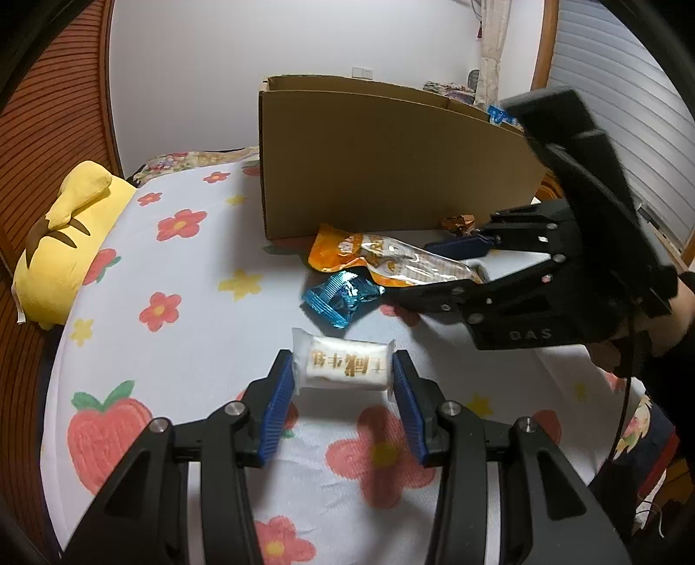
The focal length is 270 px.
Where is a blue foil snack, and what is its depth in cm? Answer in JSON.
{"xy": [339, 300], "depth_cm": 16.3}
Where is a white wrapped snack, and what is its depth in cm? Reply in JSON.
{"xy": [343, 370], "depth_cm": 11.3}
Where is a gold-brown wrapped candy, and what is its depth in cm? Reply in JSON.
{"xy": [458, 224], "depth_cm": 23.8}
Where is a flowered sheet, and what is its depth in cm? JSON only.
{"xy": [183, 304], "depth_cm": 16.0}
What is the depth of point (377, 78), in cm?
157.1
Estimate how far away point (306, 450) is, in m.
0.112
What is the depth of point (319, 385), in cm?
11.3
